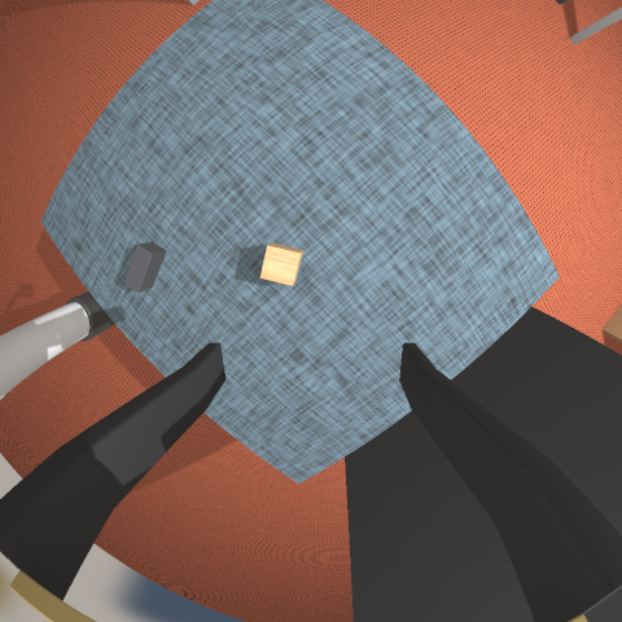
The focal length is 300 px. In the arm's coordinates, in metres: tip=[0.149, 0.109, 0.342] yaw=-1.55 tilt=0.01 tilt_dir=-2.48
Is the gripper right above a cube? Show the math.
Cube: at (281, 263)
Going straight down, the gripper lands at: (323, 266)
Offset right in the picture ≈ -0.053 m
Offset up in the picture ≈ 0.011 m
Picture right, in the arm's axes = (cos(yaw), sin(yaw)) = (cos(-1.55), sin(-1.55)) = (0.021, -1.000)
Picture up, in the arm's axes = (-sin(yaw), cos(yaw)) = (1.000, 0.021)
Move = offset right × picture right + offset up × picture up = -0.053 × (0.021, -1.000) + 0.011 × (1.000, 0.021) = (0.010, 0.053) m
Goal = tip + move = (0.149, 0.109) + (0.010, 0.053) = (0.159, 0.162) m
Distance to move = √(0.010² + 0.053²) = 0.054 m
Lined up (within 0.02 m)? 0.054 ≥ 0.02, so no
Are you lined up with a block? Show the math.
Block: at (144, 266)
Going straight down, the gripper lands at: (323, 266)
Offset right in the picture ≈ -0.265 m
Offset up in the picture ≈ 0.018 m
Picture right, in the arm's axes = (cos(yaw), sin(yaw)) = (cos(-1.55), sin(-1.55)) = (0.021, -1.000)
Picture up, in the arm's axes = (-sin(yaw), cos(yaw)) = (1.000, 0.021)
Move = offset right × picture right + offset up × picture up = -0.265 × (0.021, -1.000) + 0.018 × (1.000, 0.021) = (0.012, 0.265) m
Goal = tip + move = (0.149, 0.109) + (0.012, 0.265) = (0.161, 0.374) m
Distance to move = √(0.012² + 0.265²) = 0.265 m
Lined up (within 0.02 m)? 0.265 ≥ 0.02, so no
